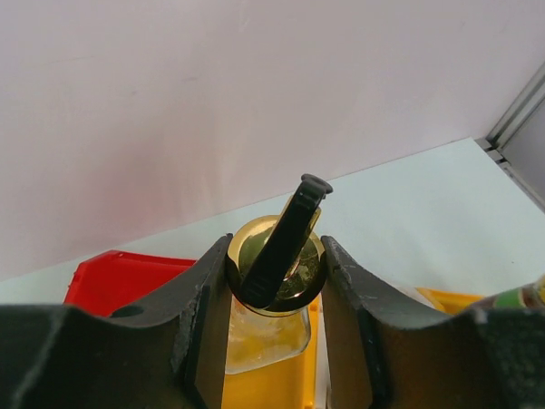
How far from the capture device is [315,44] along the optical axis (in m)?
0.331

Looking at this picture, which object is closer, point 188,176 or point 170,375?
point 170,375

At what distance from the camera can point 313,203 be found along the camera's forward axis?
0.099m

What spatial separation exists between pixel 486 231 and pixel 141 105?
1.581ft

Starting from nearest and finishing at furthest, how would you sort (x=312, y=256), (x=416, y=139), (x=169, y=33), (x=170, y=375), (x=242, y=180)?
(x=170, y=375) → (x=312, y=256) → (x=169, y=33) → (x=242, y=180) → (x=416, y=139)

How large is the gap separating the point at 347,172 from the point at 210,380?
0.478 meters

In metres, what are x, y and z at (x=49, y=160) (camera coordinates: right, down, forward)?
(-0.198, -0.039, 0.317)

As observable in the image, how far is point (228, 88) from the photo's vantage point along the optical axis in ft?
1.090

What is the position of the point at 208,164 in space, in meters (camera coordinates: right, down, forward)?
(-0.073, -0.045, 0.403)

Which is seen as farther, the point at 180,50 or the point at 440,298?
the point at 440,298

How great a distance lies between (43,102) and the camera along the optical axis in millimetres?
274

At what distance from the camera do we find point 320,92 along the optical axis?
0.384m

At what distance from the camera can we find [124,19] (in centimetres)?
25.0

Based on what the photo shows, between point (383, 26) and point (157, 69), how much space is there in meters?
0.222

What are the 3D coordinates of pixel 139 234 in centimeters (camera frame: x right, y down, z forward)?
(-17.0, 3.8, 45.6)

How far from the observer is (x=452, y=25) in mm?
383

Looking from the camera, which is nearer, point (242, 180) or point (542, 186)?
point (242, 180)

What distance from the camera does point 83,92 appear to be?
0.280 metres

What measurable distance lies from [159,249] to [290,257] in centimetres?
38.6

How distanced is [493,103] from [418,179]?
179 millimetres

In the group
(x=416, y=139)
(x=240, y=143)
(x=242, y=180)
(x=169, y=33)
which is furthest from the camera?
(x=416, y=139)

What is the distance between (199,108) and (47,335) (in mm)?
321

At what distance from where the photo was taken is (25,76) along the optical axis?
0.254 meters
